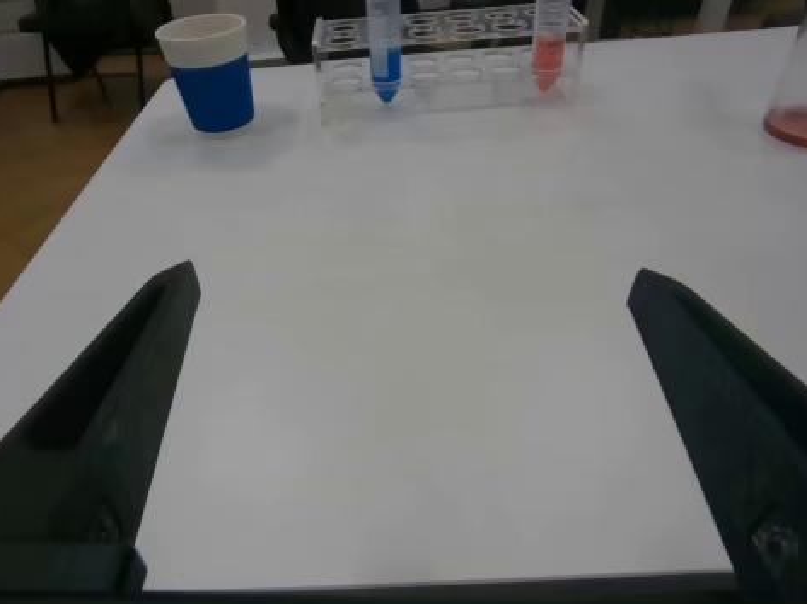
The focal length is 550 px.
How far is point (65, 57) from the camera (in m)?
2.517
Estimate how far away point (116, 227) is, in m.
0.409
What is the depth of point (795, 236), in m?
0.347
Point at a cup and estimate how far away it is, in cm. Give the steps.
Pixel: (202, 40)
Endpoints: (172, 78), (250, 69)
Size in pixels = √((250 - 172)² + (78 - 69)²) = 79 px
Physical size ≈ 6.7 cm
Distance = focal length × physical size / size in pixels = 550 × 6.7 / 79 = 46.6 cm
